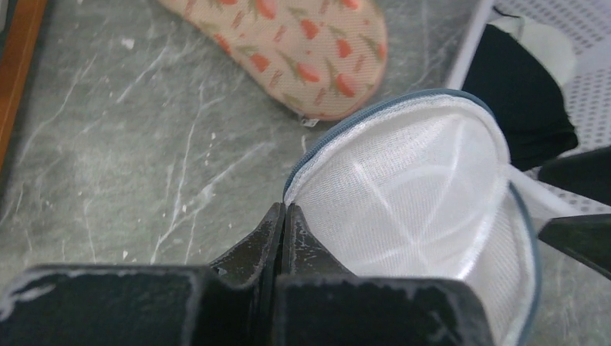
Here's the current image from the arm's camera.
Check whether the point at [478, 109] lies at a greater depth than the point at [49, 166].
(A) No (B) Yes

A

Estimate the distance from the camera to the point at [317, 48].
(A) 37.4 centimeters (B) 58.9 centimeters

A

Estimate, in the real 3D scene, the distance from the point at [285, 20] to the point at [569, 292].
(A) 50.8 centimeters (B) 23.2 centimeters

A

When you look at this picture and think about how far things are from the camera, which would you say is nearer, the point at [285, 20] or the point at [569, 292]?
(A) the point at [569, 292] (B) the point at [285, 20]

B

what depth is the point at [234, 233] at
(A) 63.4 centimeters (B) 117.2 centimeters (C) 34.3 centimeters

C

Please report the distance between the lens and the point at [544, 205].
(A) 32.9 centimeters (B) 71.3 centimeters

A

